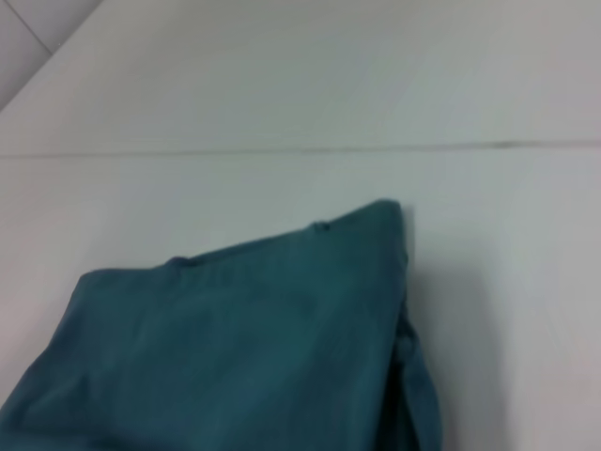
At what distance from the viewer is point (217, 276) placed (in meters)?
0.375

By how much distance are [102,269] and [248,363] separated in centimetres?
17.8

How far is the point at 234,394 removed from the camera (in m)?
0.310

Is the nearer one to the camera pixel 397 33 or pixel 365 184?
pixel 365 184

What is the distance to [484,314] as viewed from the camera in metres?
0.287

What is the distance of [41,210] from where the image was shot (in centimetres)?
56.2

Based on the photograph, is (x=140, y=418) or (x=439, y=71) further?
(x=439, y=71)

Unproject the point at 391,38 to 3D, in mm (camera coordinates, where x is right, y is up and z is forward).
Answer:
(73, 163, 493)

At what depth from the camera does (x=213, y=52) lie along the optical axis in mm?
627

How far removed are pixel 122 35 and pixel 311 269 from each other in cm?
58.6

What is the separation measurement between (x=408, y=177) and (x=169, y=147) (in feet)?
0.835

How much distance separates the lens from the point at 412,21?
49.5cm

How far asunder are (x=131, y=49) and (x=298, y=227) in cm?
47.2

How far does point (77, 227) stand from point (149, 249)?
0.108m

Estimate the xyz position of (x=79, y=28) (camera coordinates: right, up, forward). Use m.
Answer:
(-0.351, 0.309, 0.891)

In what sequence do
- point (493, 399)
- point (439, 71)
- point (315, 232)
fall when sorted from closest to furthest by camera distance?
point (493, 399), point (315, 232), point (439, 71)

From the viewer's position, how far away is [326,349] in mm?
303

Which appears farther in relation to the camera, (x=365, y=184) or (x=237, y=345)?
(x=365, y=184)

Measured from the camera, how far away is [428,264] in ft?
1.057

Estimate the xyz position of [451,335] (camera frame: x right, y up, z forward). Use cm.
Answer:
(7.3, -5.4, 28.6)

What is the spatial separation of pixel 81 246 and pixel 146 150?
11.5 centimetres

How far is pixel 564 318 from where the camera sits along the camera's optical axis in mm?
268

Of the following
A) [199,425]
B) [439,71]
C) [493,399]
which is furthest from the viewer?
[439,71]
